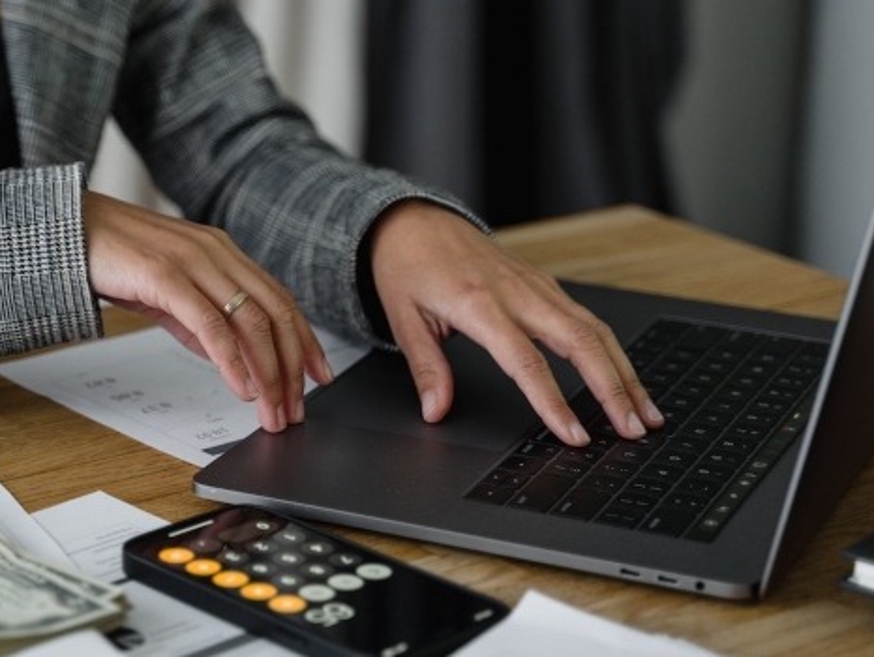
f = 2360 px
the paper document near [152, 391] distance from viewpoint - 44.2 in
